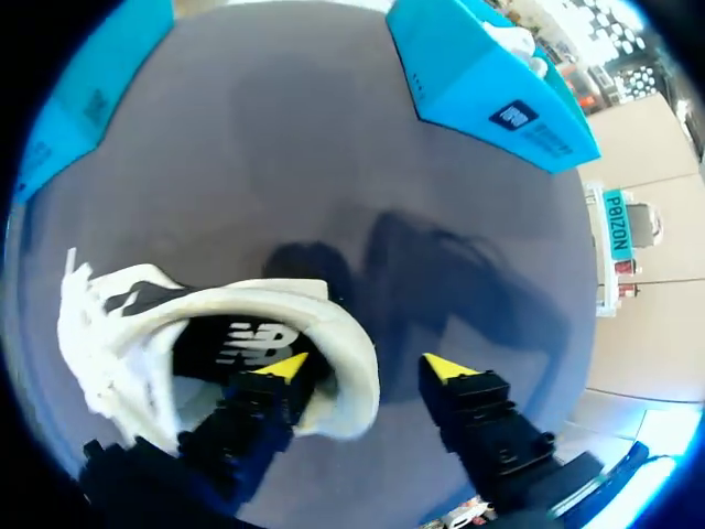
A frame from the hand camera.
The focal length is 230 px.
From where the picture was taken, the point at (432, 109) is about 0.21m away.
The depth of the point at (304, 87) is 0.18m.
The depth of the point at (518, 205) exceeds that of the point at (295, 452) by 0.12m.
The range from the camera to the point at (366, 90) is 0.21m.
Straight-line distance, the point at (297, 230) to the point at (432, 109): 0.20m.
